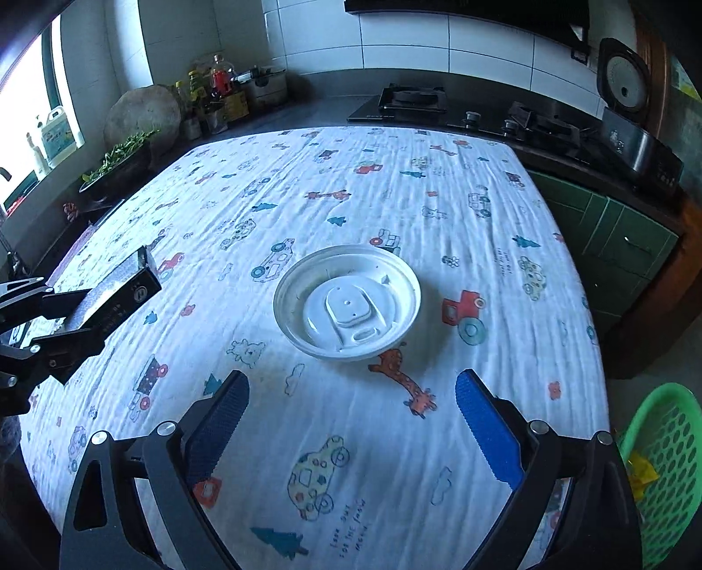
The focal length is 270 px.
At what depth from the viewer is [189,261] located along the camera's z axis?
0.24m

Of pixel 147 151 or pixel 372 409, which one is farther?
pixel 147 151

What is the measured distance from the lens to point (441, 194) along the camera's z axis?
27.9 centimetres

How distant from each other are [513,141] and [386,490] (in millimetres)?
697

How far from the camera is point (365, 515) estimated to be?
105 millimetres

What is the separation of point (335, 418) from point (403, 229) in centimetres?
17.3

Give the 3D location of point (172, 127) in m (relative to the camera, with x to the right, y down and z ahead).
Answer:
(-0.561, -0.541, 0.589)

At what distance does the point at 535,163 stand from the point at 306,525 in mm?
704

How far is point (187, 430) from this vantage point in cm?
6.7

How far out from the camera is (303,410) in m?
0.14

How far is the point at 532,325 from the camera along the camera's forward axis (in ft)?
0.54

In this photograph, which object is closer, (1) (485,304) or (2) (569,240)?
(1) (485,304)

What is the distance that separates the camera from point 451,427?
0.429 feet

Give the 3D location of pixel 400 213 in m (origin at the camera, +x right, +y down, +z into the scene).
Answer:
(0.050, -0.084, 0.257)

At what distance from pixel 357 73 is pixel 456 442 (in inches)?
45.34

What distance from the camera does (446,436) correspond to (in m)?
0.13

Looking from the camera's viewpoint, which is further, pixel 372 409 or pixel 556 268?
pixel 556 268

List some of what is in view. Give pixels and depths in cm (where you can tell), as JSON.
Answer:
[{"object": "tablecloth", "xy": [334, 211], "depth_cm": 26.7}, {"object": "lid", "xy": [347, 303], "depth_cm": 18.1}, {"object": "basket", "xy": [667, 474]}]
